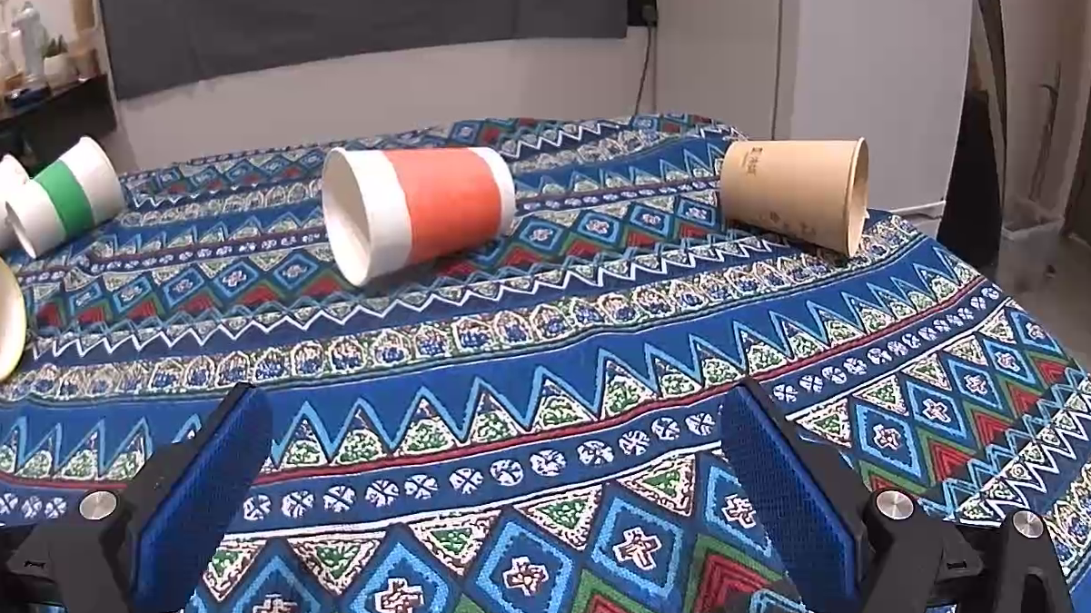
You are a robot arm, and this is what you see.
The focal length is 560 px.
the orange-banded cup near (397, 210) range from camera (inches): 10.4
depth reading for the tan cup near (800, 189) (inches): 11.1
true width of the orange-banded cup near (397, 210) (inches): 2.3
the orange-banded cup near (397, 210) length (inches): 4.3
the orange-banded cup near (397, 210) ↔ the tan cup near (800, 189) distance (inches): 8.7
